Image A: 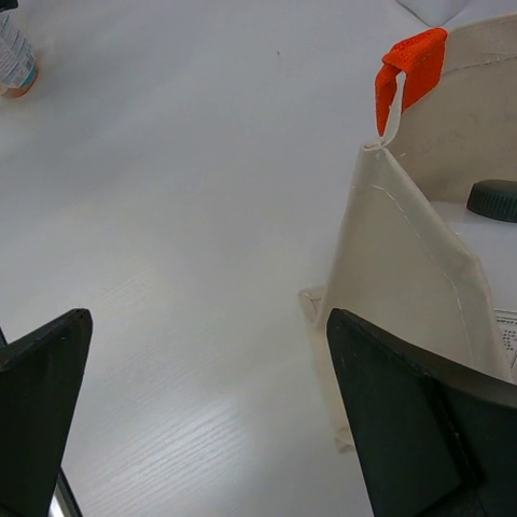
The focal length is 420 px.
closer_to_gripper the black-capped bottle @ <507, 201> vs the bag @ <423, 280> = bag
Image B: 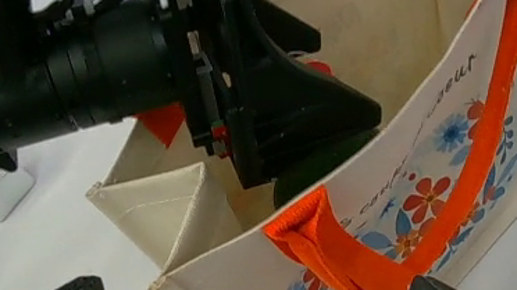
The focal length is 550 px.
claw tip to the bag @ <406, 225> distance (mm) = 221
